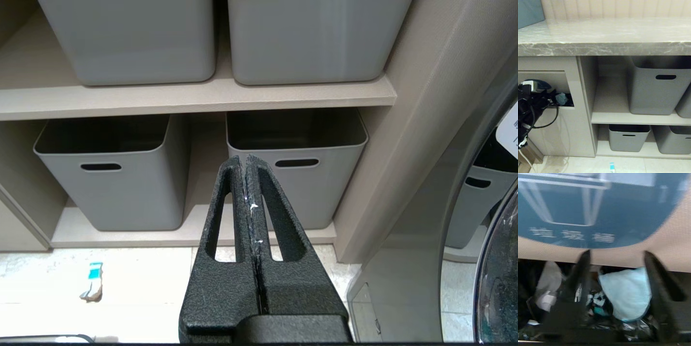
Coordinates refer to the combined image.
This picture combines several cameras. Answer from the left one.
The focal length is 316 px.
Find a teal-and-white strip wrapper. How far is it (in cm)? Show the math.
Position in the image: (91, 287)
Edge pixels: (90, 301), (92, 262)
Size in the image = √((92 − 90)² + (301 − 262)²) = 39 px
Physical size ≈ 9.9 cm
Distance from the camera = focal length × physical size / size in the image = 316 × 9.9 / 39 = 80.2 cm
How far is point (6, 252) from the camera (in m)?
0.831
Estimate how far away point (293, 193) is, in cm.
66.0
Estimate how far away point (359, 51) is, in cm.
44.3
